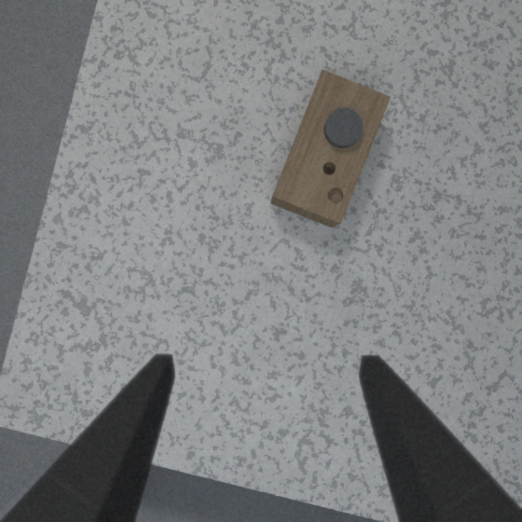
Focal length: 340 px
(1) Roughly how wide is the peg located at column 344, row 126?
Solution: 3.4 cm.
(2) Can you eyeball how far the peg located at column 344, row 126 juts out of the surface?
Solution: 0.7 cm.
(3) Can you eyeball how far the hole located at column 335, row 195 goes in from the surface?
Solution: 0.7 cm.
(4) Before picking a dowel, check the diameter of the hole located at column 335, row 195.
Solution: 1.4 cm.
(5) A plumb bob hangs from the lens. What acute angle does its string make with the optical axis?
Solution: 1 degree.
